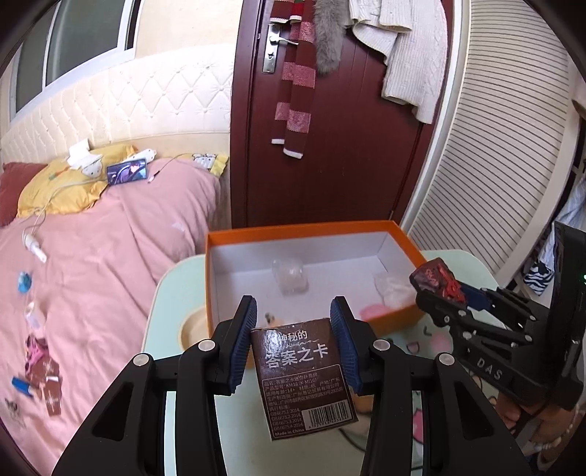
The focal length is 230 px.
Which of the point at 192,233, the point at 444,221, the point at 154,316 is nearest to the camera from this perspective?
the point at 154,316

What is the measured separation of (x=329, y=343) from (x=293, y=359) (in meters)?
0.02

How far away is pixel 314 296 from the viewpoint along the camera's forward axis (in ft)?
0.87

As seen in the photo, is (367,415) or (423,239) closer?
(367,415)

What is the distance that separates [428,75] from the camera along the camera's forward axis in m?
0.50

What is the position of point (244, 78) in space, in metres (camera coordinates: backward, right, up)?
(-0.588, -0.155, 0.558)

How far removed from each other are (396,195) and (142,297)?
1.02 metres

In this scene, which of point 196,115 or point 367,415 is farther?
point 196,115

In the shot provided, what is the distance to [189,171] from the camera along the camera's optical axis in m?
0.62

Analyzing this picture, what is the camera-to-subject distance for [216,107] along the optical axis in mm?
653

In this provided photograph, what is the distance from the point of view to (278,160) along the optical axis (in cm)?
81.3

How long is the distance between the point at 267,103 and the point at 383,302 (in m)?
0.72

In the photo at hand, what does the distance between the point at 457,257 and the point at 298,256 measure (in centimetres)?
33.5

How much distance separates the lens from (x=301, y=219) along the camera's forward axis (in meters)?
1.00

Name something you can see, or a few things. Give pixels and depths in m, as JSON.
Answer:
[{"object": "brown card pack", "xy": [304, 377], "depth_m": 0.087}, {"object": "pink bed", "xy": [110, 238], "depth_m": 0.393}]

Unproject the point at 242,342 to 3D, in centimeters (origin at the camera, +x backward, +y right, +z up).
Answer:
(-8.6, -2.0, -4.0)

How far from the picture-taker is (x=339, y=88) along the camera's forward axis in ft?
2.11

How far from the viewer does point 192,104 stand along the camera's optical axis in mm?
630
